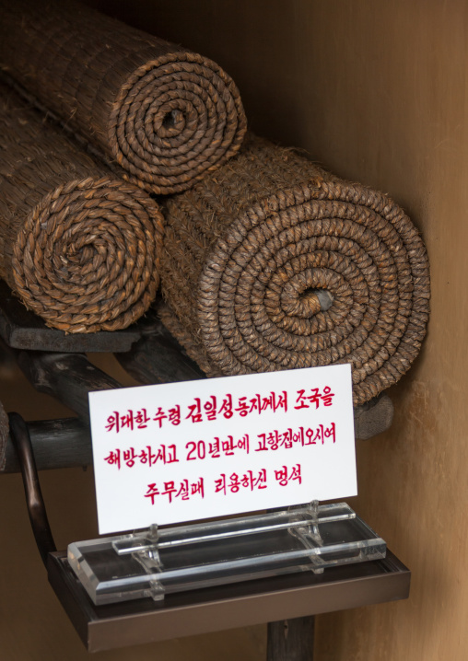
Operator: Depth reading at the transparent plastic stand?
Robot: About 1083 mm from the camera.
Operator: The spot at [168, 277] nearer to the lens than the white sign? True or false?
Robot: false
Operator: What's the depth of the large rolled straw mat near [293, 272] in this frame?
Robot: The large rolled straw mat near [293, 272] sits about 1192 mm away.
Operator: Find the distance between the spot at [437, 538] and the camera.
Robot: The camera is 1236 mm from the spot at [437, 538].
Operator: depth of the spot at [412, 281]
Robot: Roughly 1223 mm.
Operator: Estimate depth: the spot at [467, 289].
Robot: Roughly 1161 mm.
